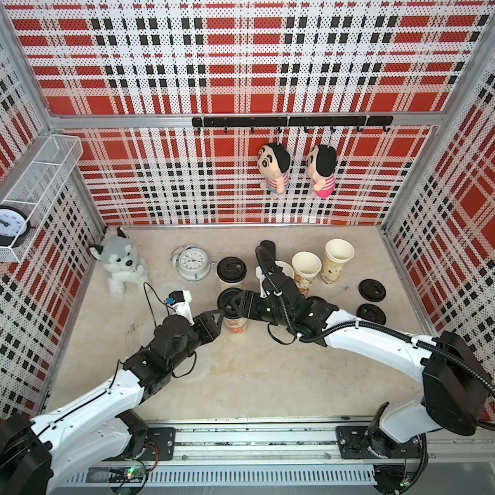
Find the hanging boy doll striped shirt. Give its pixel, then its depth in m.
(274, 160), 0.925 m
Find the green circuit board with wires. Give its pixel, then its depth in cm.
(124, 480), 72.5 cm
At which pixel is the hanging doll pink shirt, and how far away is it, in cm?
(321, 166), 95.9 cm
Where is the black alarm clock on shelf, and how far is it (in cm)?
(8, 227), 65.2 cm
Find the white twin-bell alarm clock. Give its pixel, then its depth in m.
(191, 263), 1.070 m
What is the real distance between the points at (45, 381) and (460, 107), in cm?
145.8
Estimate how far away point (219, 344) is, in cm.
92.4
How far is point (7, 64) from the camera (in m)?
0.772
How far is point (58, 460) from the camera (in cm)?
44.2
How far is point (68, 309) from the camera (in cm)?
104.0
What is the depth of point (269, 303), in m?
0.650
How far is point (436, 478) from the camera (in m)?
0.709
